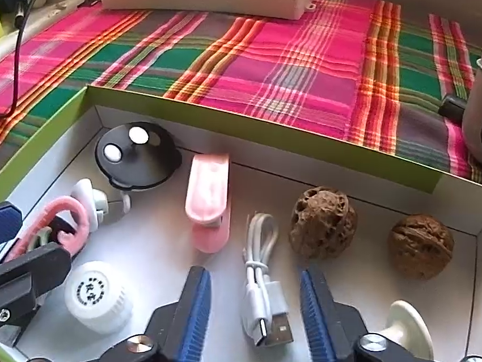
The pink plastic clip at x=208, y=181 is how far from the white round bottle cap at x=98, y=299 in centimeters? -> 7
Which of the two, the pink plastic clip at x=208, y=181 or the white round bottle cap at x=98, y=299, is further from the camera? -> pink plastic clip
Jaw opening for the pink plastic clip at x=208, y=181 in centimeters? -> 2
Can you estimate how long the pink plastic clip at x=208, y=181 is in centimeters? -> 5
